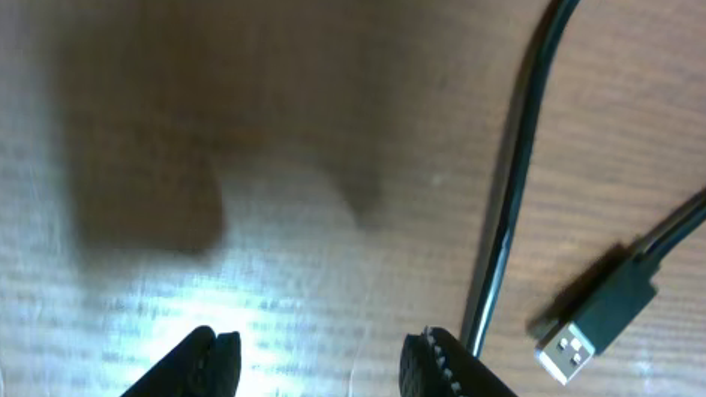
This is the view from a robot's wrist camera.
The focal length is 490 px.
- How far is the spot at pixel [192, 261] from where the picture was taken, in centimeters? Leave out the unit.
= 11.3
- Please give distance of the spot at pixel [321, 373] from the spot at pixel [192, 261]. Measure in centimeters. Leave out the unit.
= 4.8
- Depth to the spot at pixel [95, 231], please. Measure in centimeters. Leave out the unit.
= 10.5
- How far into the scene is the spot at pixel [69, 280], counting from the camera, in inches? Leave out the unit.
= 4.2
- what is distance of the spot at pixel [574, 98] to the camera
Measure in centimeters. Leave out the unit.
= 13.4
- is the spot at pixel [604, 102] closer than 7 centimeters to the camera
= No
